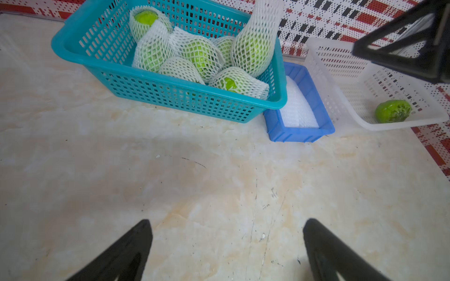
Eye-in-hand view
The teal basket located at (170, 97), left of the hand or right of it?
left
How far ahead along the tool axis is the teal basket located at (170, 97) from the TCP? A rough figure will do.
22 cm
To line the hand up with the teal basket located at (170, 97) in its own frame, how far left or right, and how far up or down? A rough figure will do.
left by 10 cm, up by 2 cm
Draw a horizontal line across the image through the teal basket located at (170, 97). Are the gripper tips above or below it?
below
